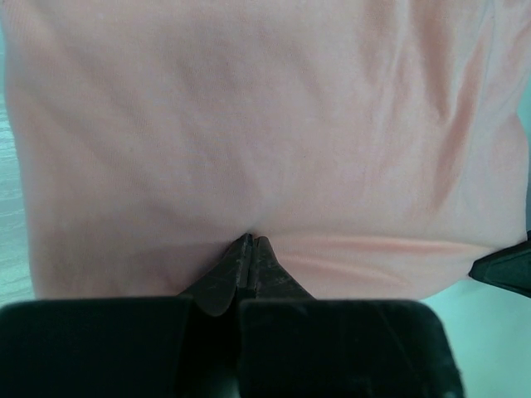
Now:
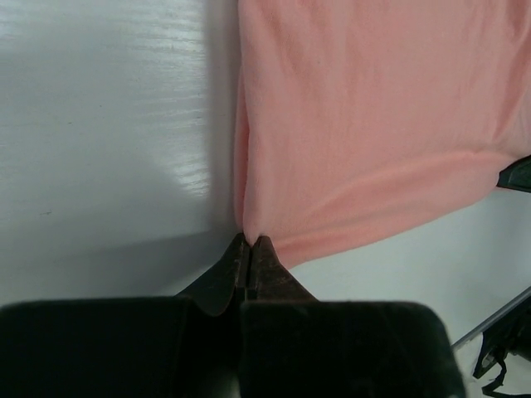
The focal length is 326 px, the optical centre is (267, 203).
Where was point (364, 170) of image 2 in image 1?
out of view
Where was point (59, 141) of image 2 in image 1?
out of view
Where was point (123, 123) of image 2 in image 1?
out of view
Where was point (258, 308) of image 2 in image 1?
on the gripper
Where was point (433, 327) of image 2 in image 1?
on the gripper
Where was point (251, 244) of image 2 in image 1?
on the gripper
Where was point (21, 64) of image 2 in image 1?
out of view
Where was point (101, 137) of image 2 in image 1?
out of view
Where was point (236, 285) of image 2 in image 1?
on the gripper
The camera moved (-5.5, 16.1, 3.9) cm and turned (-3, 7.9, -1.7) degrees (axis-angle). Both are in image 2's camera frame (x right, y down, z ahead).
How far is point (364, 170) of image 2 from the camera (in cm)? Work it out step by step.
Match in image 1: out of view, so can't triangulate
Depth by eye ≈ 17.6 cm
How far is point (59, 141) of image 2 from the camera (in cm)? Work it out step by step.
Match in image 1: out of view, so can't triangulate
Depth by eye ≈ 10.2 cm
